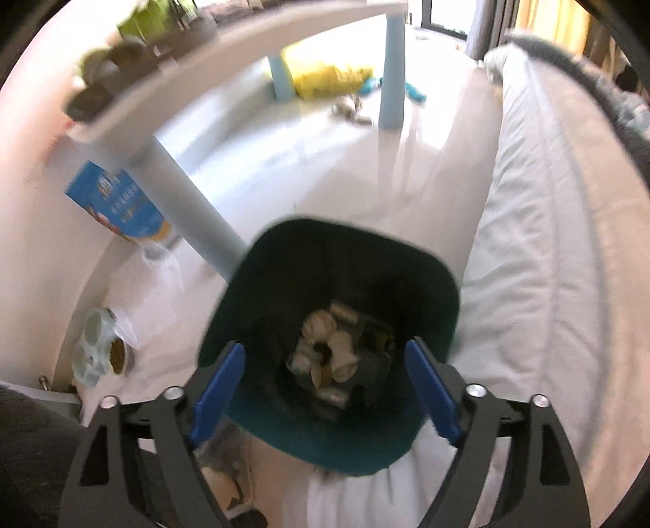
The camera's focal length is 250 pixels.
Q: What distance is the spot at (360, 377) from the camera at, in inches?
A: 16.9
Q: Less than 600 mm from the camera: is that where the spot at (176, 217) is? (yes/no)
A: Yes
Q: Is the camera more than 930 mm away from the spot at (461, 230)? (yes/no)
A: No
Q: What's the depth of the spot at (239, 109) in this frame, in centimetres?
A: 73.2
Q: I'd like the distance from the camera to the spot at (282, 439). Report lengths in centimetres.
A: 19.7
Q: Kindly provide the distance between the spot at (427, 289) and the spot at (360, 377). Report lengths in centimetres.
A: 25.3
